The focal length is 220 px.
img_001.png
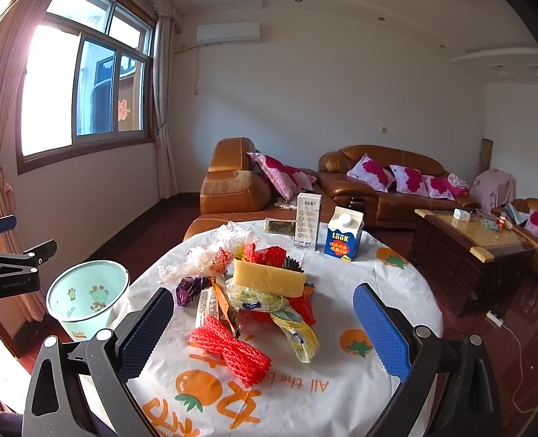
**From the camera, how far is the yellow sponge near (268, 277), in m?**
About 0.26 m.

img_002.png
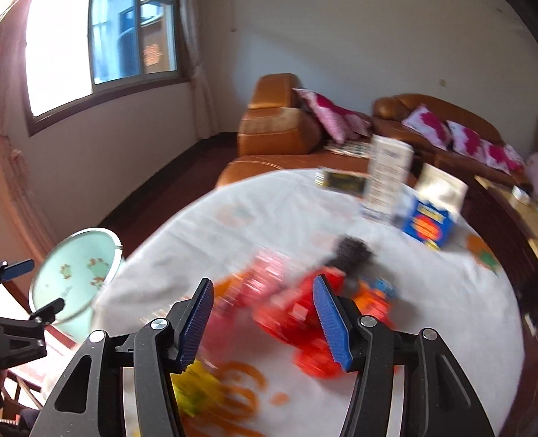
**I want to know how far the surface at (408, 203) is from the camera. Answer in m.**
About 0.37 m from the camera.

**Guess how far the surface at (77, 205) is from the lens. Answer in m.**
The depth is 0.99 m.

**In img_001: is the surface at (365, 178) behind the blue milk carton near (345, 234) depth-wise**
Yes

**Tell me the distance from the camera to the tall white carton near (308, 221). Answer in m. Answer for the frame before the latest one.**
That's 0.52 m.

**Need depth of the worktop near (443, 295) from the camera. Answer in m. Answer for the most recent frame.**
0.21 m from the camera.

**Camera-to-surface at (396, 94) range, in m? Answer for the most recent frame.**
2.00 m from the camera.

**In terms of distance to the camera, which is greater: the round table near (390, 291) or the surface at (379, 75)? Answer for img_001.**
The surface at (379, 75) is further.

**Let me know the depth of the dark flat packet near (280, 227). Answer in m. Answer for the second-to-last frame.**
It's 0.61 m away.

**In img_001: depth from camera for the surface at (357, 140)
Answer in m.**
Around 2.71 m.

